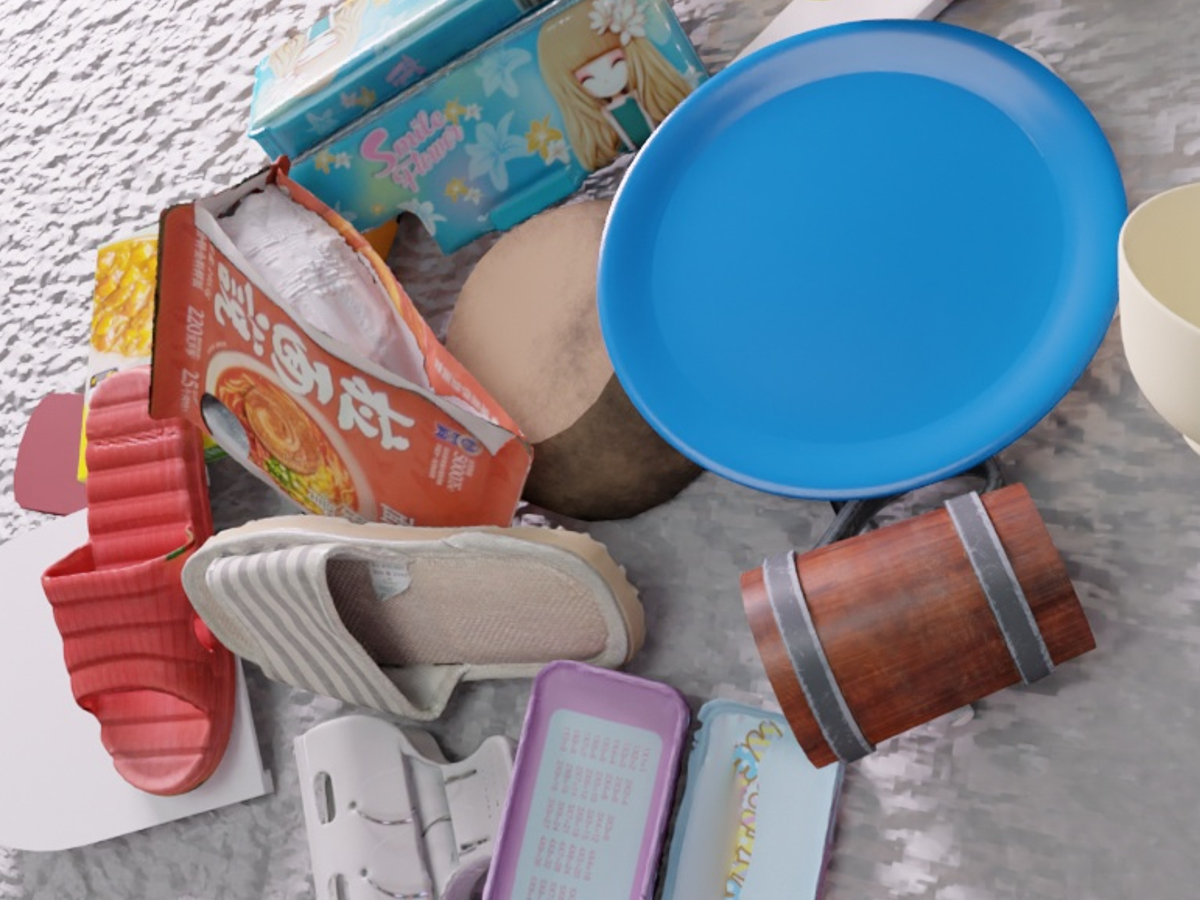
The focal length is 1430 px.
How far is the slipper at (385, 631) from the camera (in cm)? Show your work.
Edge pixels: (191, 604), (645, 625)
True size parallel to the image plane ≈ 22.6 cm
Apparent size = √((645 - 191)² + (625 - 604)²) = 454 px
Depth = focal length · true size / apparent size = 1430 · 22.6 / 454 = 71.2 cm
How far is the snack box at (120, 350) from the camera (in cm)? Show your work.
Edge pixels: (107, 243), (84, 482)
True size parallel to the image plane ≈ 15.0 cm
Apparent size = √((107 - 84)² + (482 - 243)²) = 240 px
Depth = focal length · true size / apparent size = 1430 · 15.0 / 240 = 89.4 cm
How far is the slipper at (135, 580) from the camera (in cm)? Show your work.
Edge pixels: (108, 375), (174, 795)
True size parallel to the image plane ≈ 24.1 cm
Apparent size = √((174 - 108)² + (795 - 375)²) = 425 px
Depth = focal length · true size / apparent size = 1430 · 24.1 / 425 = 81.1 cm
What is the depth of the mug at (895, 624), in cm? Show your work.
Edge pixels: (767, 678), (1059, 552)
True size parallel to the image plane ≈ 12.4 cm
Apparent size = √((1059 - 767)² + (678 - 552)²) = 318 px
Depth = focal length · true size / apparent size = 1430 · 12.4 / 318 = 55.8 cm
